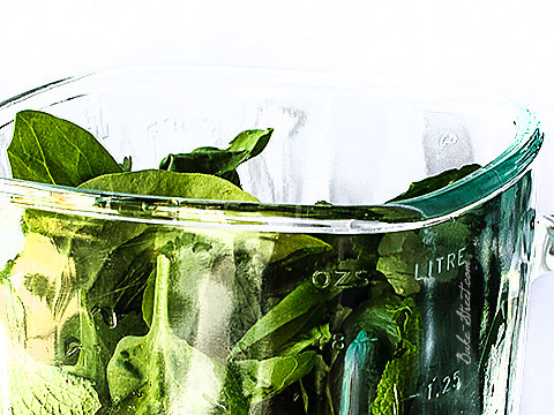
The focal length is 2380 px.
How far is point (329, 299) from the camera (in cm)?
53.2
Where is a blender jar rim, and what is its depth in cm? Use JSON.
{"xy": [225, 210], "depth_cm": 52.3}
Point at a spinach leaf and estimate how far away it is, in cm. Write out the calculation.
Position in the image: (170, 186)
Edge pixels: (85, 181), (256, 200)
Apparent span = sqrt((256 - 85)^2 + (200 - 181)^2) = 172 px
Real span: about 4.1 cm
Depth = focal length * real span / apparent span = 2380 * 4.1 / 172 = 56.7 cm
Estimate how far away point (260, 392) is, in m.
0.538
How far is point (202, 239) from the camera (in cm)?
52.8
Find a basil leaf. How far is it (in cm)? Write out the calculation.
Position in the image: (54, 150)
Edge pixels: (10, 137), (118, 167)
Apparent span = sqrt((118 - 10)^2 + (167 - 137)^2) = 112 px
Real span: about 2.8 cm
Depth = focal length * real span / apparent span = 2380 * 2.8 / 112 = 59.5 cm
